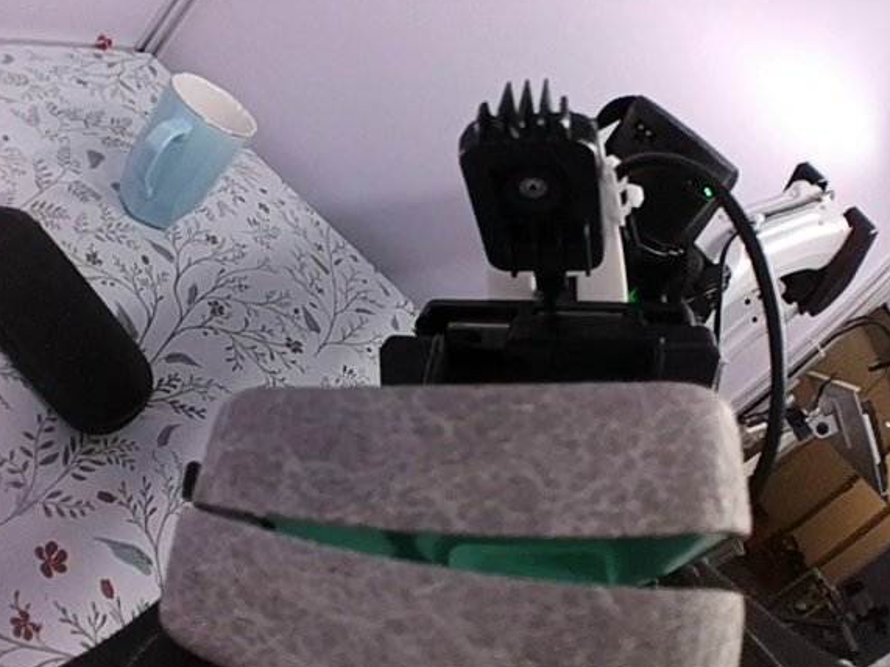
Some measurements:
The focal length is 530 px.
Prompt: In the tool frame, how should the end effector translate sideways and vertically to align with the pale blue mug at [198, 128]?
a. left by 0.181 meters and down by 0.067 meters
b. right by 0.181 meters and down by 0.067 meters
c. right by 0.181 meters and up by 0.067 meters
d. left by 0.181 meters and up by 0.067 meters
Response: d

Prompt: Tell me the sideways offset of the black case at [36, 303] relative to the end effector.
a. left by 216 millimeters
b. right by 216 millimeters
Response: a

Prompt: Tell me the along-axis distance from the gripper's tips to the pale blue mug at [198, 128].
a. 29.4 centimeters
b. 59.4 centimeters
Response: a

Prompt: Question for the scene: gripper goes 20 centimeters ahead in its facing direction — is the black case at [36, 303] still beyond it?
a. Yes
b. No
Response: b

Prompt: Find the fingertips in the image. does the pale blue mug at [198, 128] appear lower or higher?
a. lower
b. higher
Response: b

